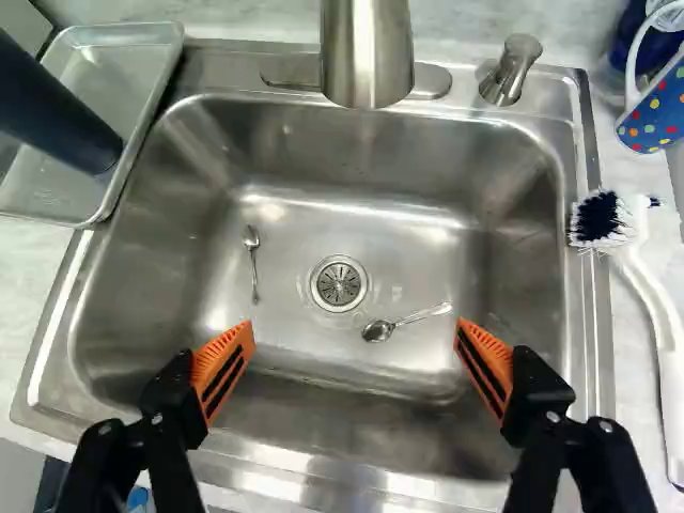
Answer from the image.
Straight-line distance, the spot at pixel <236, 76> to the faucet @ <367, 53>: 343 mm.
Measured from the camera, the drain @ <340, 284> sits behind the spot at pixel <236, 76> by 122 mm.
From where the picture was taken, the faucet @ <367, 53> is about 119 mm away.
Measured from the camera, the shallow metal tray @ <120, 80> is 372 mm away.
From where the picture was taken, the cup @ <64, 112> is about 266 mm away.
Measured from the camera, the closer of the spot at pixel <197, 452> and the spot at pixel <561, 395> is the spot at pixel <561, 395>.
